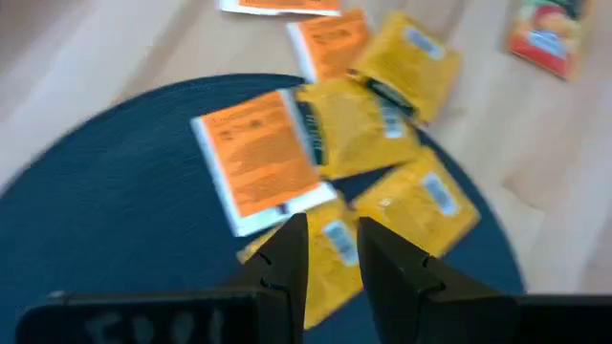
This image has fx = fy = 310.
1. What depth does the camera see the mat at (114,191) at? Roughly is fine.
Maybe 0.19m.
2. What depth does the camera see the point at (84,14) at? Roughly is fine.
Maybe 0.20m.
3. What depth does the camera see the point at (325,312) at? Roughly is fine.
Maybe 0.20m.
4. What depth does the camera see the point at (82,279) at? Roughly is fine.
Maybe 0.18m.
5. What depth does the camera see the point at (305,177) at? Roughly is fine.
Maybe 0.20m.
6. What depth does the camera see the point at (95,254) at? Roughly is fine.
Maybe 0.19m.
